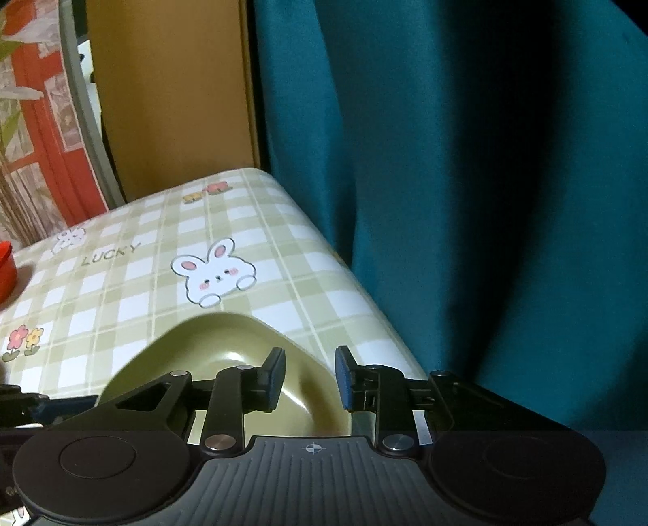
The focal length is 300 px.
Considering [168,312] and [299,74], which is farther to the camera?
[299,74]

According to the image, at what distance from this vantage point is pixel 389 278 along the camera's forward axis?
0.225 metres

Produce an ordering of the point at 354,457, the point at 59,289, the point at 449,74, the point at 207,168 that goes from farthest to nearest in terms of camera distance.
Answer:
1. the point at 207,168
2. the point at 59,289
3. the point at 449,74
4. the point at 354,457

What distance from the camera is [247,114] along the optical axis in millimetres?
455

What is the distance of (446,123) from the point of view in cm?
11.5

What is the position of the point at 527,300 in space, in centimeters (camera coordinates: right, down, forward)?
(12.7, 1.0, 14.5)

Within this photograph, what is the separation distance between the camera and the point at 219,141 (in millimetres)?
481

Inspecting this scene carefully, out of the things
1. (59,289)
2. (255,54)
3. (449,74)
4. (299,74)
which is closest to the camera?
(449,74)

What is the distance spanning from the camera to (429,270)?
172 mm

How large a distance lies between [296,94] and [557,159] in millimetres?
361

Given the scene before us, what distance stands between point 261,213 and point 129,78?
1.234 feet

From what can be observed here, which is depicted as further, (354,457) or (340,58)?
(340,58)

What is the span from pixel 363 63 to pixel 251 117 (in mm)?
386

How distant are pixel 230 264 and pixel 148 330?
0.105m

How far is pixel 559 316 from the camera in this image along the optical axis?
0.128m

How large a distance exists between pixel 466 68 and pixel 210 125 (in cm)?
47.4

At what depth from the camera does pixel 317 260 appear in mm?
301

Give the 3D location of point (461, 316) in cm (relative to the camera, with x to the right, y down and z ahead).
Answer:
(9.4, 2.1, 17.2)

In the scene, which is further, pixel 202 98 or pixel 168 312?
pixel 202 98

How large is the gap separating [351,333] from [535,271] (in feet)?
0.468

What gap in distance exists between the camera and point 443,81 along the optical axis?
0.104 meters

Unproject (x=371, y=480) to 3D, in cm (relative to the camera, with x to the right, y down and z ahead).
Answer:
(1.1, 3.6, 4.6)

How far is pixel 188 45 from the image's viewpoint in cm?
35.5
